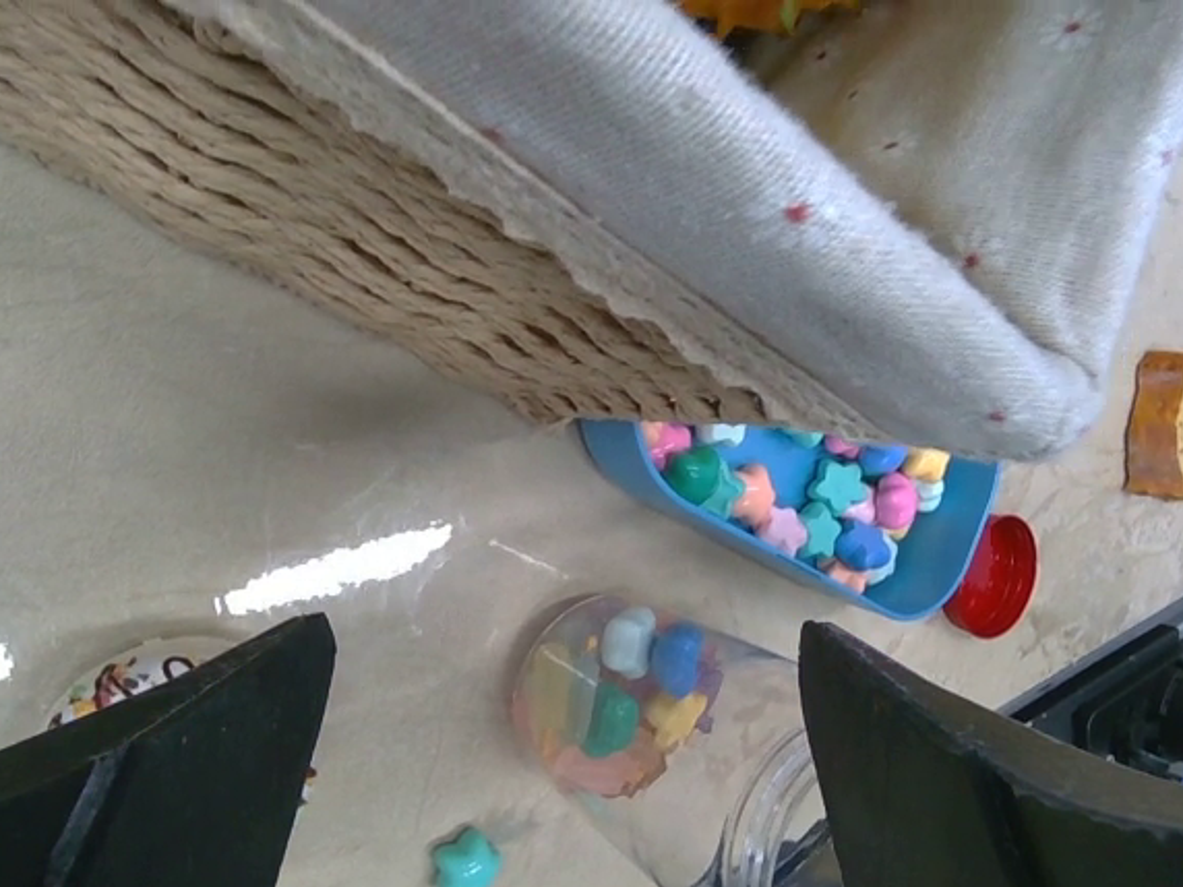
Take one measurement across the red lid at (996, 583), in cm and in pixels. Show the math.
Real size: about 6.4 cm
Edge pixels: (972, 634), (1026, 524)
Size in pixels = sqrt((1026 - 972)^2 + (634 - 524)^2) = 123 px
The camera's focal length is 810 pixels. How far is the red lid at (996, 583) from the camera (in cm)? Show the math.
Distance = focal length * real size / size in pixels = 810 * 6.4 / 123 = 42.1 cm
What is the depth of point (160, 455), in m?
0.216
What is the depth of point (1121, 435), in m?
0.476
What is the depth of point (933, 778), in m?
0.090
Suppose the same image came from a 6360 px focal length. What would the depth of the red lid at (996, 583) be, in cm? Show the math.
Distance = focal length * real size / size in pixels = 6360 * 6.4 / 123 = 330.9 cm
